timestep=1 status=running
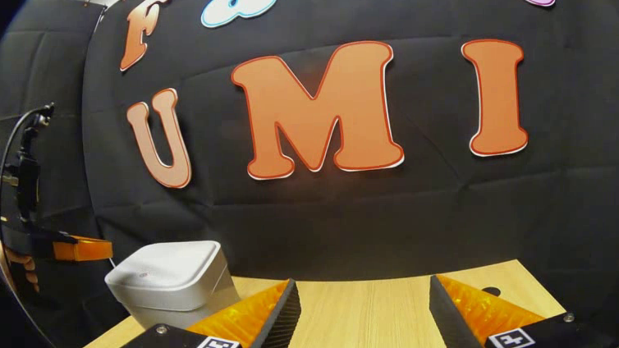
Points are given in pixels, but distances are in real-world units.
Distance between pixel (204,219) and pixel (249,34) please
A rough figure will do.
56 centimeters
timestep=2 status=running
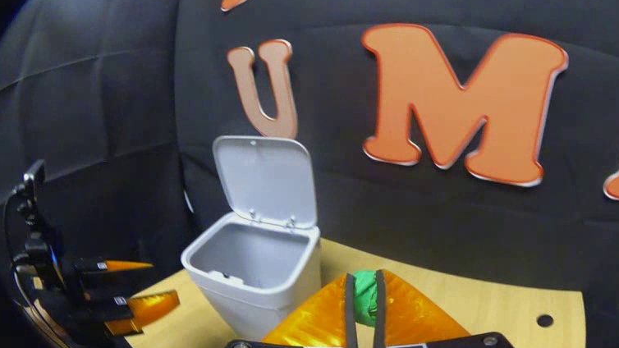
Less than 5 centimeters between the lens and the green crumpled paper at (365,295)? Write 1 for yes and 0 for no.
0
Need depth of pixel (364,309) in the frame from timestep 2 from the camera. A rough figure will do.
10 centimeters
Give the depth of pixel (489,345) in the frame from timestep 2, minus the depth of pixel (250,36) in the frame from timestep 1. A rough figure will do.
-49 centimeters
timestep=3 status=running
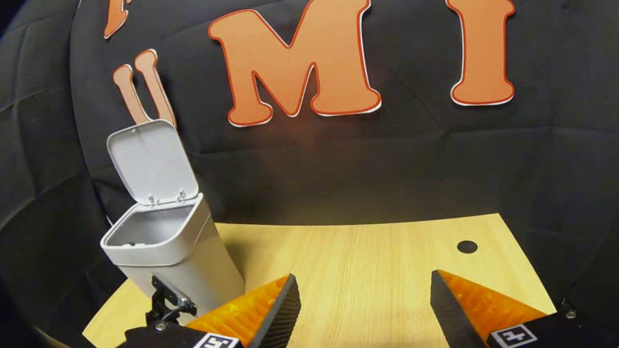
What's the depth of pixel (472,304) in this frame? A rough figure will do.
9 centimeters
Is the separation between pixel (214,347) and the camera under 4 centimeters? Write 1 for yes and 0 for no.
0
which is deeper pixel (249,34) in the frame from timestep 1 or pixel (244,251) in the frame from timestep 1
Pixel (244,251) in the frame from timestep 1
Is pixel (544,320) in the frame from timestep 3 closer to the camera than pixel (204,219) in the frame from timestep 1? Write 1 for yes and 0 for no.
1
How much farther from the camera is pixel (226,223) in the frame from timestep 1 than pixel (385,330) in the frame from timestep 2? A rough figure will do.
63 centimeters
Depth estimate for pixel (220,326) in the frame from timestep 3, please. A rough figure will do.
9 centimeters
